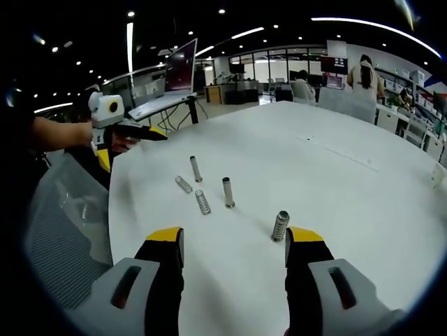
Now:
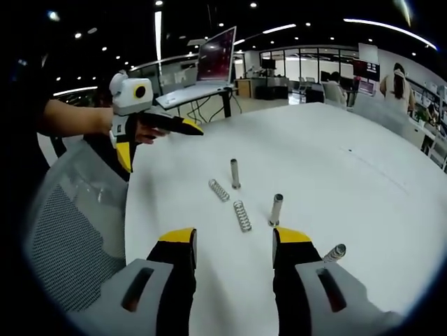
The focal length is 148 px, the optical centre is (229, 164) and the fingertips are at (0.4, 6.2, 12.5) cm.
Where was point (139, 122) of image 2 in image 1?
[114, 134]
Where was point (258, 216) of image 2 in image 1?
[217, 201]
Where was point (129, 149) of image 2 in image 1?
[108, 155]
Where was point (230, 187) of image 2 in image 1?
[194, 181]
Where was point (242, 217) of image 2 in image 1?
[202, 203]
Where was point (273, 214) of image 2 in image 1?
[226, 196]
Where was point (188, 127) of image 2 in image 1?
[154, 134]
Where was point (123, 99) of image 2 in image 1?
[100, 114]
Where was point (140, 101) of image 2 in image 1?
[114, 115]
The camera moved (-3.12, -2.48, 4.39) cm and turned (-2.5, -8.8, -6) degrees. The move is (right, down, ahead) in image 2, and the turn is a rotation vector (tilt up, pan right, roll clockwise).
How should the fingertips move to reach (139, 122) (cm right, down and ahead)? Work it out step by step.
Same point in image 1: (114, 134)
Lens distortion: too large to triangulate
Estimated depth ≈ 24.2 cm
Right of the camera ≈ -17.7 cm
Down from the camera ≈ -8.1 cm
Offset = (right, down, depth) − fingertips = (-17.7, -8.1, 24.2) − (0.4, 6.2, 12.5) = (-18.1, -14.3, 11.7) cm
Would the fingertips close on that exact spot? no
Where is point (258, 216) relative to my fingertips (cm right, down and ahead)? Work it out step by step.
Same point in image 1: (217, 201)
Lens distortion: too large to triangulate
Estimated depth ≈ 21.5 cm
Right of the camera ≈ 4.5 cm
Down from the camera ≈ 8.1 cm
Offset = (right, down, depth) − fingertips = (4.5, 8.1, 21.5) − (0.4, 6.2, 12.5) = (4.1, 1.9, 9.0) cm
Would the fingertips close on that exact spot? no
